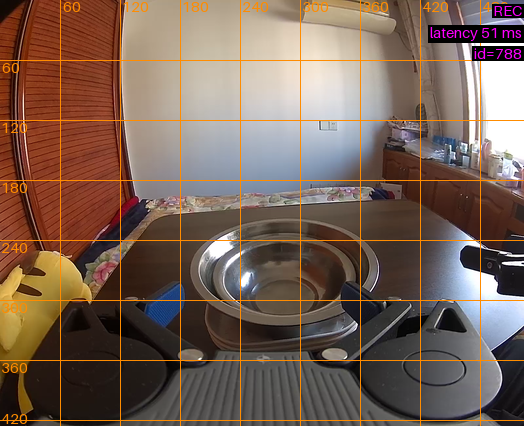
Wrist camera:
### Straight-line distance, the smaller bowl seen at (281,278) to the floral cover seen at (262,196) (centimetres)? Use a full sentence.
The distance of the smaller bowl seen at (281,278) from the floral cover seen at (262,196) is about 125 cm.

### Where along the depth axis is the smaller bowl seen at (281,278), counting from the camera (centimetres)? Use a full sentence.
The smaller bowl seen at (281,278) is at a depth of 27 cm.

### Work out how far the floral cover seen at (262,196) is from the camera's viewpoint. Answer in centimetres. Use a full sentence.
The floral cover seen at (262,196) is at a depth of 149 cm.

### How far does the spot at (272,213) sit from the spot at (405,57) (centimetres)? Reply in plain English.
Straight-line distance, the spot at (405,57) to the spot at (272,213): 254 cm.

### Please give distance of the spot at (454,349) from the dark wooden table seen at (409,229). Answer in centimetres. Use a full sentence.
The Euclidean distance from the spot at (454,349) to the dark wooden table seen at (409,229) measures 44 cm.

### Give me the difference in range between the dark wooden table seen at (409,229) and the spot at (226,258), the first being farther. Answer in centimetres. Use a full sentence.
Along the depth axis, the dark wooden table seen at (409,229) lies beyond the spot at (226,258) by 17 cm.

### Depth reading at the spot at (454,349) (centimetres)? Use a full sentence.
The spot at (454,349) appears at a camera distance of 5 cm.

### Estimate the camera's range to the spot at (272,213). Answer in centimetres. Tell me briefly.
The spot at (272,213) sits 53 cm from the camera.

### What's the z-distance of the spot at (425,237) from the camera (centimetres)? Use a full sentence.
Seen from the camera, the spot at (425,237) lies at a depth of 39 cm.

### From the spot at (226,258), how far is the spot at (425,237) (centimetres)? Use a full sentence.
Measured in 3D, the distance from the spot at (226,258) to the spot at (425,237) is 37 cm.

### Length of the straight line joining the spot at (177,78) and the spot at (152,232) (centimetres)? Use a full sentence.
Going straight from the spot at (177,78) to the spot at (152,232) covers 197 cm.

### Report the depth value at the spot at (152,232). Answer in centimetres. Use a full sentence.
The range from the camera to the spot at (152,232) is 47 cm.

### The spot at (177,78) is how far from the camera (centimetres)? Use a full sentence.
In this image, the depth of the spot at (177,78) is roughly 179 cm.

